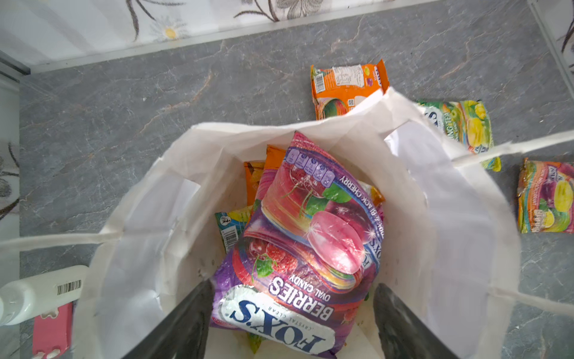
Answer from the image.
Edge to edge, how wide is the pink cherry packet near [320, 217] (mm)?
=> Roughly 110 millimeters
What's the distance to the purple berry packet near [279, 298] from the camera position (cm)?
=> Roughly 14.2 centimeters
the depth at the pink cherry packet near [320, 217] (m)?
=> Roughly 0.152 meters
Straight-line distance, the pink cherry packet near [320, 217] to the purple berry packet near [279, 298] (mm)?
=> Roughly 61 millimeters
